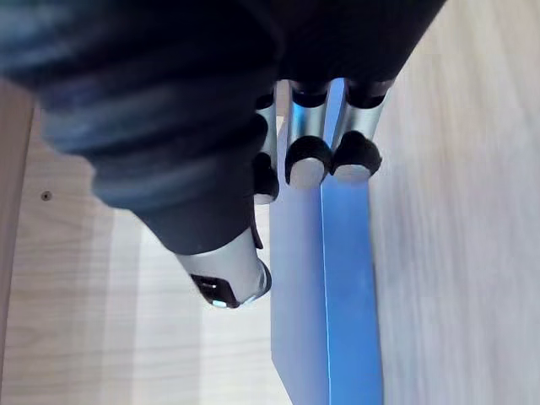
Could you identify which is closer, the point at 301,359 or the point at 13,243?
the point at 301,359

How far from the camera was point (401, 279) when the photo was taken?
0.568 ft

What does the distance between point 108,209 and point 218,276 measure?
1.291ft

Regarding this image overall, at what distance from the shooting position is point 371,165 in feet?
0.365

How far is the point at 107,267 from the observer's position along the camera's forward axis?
0.386 meters

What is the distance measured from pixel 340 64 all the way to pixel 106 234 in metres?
0.425

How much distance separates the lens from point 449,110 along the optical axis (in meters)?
0.137

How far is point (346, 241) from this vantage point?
19.6 cm

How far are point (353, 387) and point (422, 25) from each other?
0.688 feet

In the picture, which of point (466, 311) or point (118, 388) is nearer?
point (466, 311)

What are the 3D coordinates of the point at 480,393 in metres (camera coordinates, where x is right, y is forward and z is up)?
(0.108, 0.122, -0.090)

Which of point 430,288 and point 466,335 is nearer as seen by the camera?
point 466,335

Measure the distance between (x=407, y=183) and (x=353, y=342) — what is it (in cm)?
11.9

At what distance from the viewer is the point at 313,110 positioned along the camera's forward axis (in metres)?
0.121

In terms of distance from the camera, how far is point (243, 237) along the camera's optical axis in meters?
0.076

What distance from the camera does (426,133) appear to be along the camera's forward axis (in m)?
0.151

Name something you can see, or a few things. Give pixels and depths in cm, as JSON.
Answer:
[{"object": "blue folder", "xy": [337, 295], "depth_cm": 18.9}]

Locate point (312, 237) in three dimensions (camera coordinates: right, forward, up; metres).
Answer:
(0.041, 0.209, -0.021)
